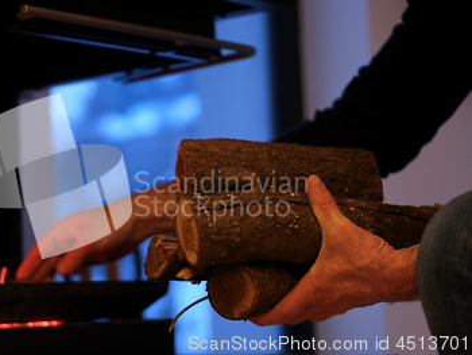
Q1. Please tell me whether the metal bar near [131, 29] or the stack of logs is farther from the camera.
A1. The metal bar

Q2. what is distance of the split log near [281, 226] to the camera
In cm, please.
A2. 90.8 centimeters

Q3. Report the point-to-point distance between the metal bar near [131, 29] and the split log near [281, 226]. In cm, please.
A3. 39.8 centimeters

